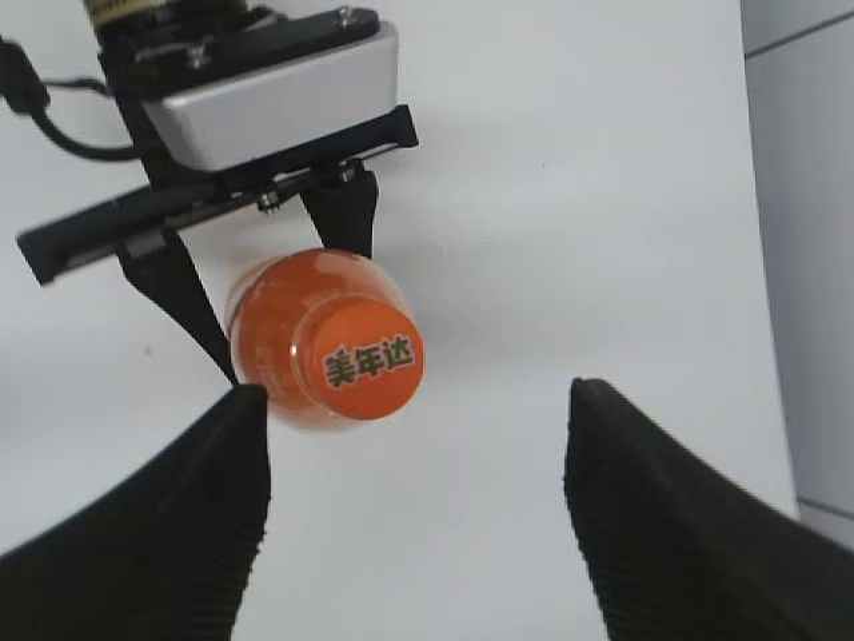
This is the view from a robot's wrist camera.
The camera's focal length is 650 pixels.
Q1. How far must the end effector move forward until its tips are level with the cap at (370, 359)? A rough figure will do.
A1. ~4 cm

